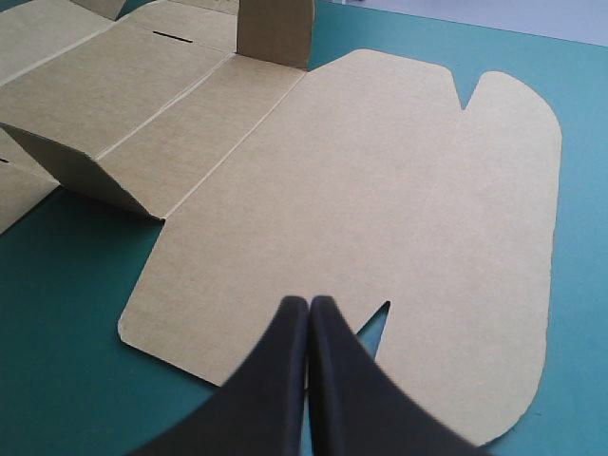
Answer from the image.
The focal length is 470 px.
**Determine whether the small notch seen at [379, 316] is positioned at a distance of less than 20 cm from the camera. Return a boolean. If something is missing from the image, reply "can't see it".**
False

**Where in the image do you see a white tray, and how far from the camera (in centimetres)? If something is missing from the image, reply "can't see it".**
can't see it

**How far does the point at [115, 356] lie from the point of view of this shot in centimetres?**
Around 27.9 cm.

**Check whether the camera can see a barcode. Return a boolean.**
False

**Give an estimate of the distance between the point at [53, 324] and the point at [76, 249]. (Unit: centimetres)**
Around 6.0 cm.

